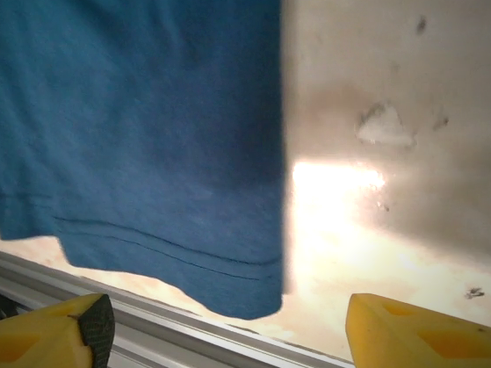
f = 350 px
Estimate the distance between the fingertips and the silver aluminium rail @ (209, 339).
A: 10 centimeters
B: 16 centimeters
A
